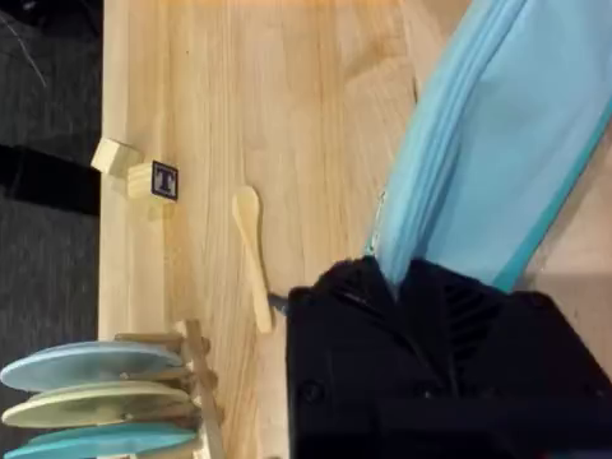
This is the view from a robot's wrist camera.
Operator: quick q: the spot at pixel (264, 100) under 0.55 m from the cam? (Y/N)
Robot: Y
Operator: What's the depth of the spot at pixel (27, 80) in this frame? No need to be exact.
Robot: 2.34 m, roughly.
